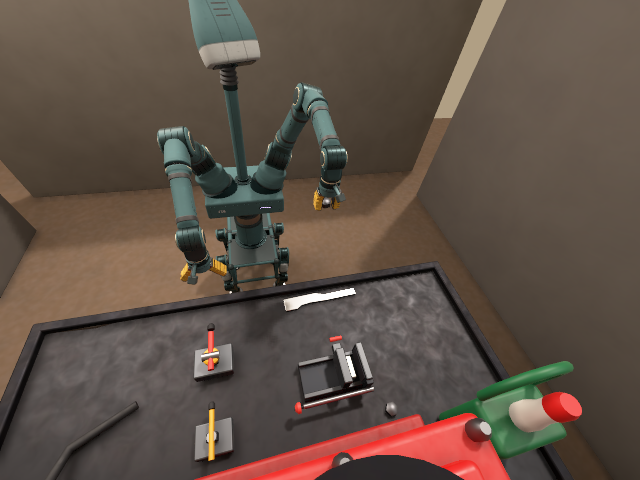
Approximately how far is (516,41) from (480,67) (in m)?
0.288

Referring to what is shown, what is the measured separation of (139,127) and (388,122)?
2217mm

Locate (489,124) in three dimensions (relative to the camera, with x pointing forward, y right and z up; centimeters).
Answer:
(202.5, 123.9, 84.5)

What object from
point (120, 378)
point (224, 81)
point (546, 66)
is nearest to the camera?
point (120, 378)

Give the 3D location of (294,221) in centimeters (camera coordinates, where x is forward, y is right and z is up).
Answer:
(259.8, -23.9, 17.4)

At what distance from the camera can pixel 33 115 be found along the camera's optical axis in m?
2.013

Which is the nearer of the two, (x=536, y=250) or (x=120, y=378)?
(x=120, y=378)

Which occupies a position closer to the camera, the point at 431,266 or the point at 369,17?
the point at 431,266

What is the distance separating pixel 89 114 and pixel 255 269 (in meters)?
1.708

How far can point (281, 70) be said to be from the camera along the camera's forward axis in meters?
2.176

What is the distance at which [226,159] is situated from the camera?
2.638 meters

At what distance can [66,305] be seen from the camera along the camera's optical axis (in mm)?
1879

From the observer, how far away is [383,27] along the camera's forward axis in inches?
83.43

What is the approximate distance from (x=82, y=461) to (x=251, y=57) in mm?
1384

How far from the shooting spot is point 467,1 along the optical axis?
212.1 centimetres

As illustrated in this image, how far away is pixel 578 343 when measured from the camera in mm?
1621

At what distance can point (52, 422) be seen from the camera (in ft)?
2.807

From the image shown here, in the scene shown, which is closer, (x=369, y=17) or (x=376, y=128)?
(x=369, y=17)

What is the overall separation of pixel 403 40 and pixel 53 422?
296.3 cm

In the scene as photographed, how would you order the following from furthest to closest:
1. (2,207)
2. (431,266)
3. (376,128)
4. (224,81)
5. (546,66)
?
(376,128) → (2,207) → (546,66) → (431,266) → (224,81)

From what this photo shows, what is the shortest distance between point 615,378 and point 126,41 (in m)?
3.519

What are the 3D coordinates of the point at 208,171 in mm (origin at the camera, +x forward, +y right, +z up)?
(1285, -517, 318)

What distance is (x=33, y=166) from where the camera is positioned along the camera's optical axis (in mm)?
2275
